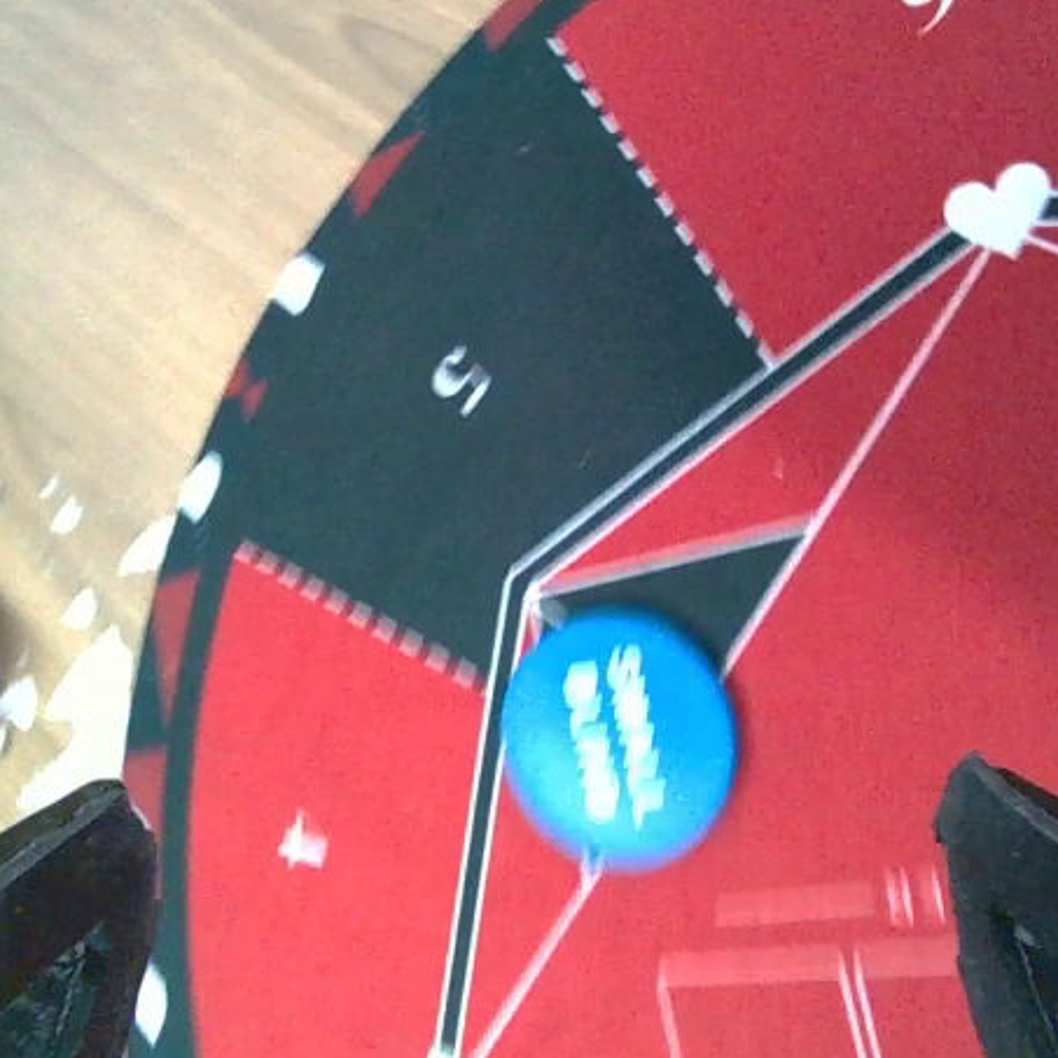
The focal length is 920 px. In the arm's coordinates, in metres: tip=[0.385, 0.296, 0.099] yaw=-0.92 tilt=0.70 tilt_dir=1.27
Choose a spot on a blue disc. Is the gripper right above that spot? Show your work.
Blue disc: at (620, 729)
Where the gripper would land: (744, 723)
Offset right in the picture ≈ -0.023 m
Offset up in the picture ≈ -0.002 m
Picture right, in the arm's axes = (cos(yaw), sin(yaw)) = (cos(-0.92), sin(-0.92)) = (0.606, -0.796)
Picture up, in the arm's axes = (-sin(yaw), cos(yaw)) = (0.796, 0.606)
Move = offset right × picture right + offset up × picture up = -0.023 × (0.606, -0.796) + (-0.002) × (0.796, 0.606) = (-0.016, 0.017) m
New position = tip + move = (0.385, 0.296) + (-0.016, 0.017) = (0.369, 0.313) m
Length of the move = √((-0.016)² + 0.017²) = 0.023 m
Lined up (within 0.02 m)? 0.023 ≥ 0.02, so no
